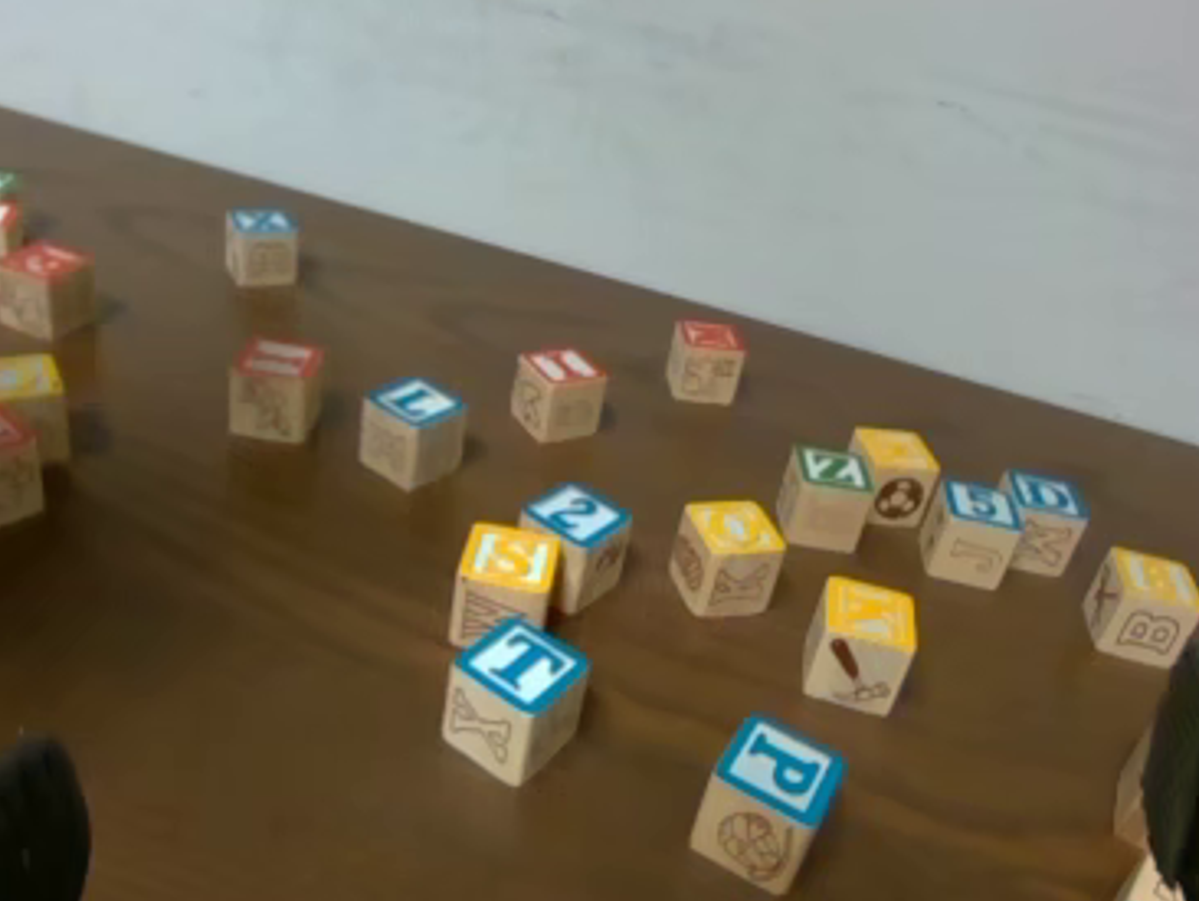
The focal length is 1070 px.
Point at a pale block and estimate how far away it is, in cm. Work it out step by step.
Location: (732, 545)
Endpoints: (728, 502), (728, 614)
Size in pixels = 614 − 502 = 112 px
Physical size ≈ 4.0 cm
Depth = focal length × physical size ÷ size in pixels = 1070 × 4.0 ÷ 112 = 38.2 cm
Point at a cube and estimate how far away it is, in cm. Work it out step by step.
Location: (522, 673)
Endpoints: (478, 763), (547, 636)
Size in pixels = √((547 − 478)² + (763 − 636)²) = 145 px
Physical size ≈ 4.1 cm
Depth = focal length × physical size ÷ size in pixels = 1070 × 4.1 ÷ 145 = 30.3 cm
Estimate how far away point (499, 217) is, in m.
0.646
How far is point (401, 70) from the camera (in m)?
0.622
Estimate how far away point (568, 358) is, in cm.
47.1
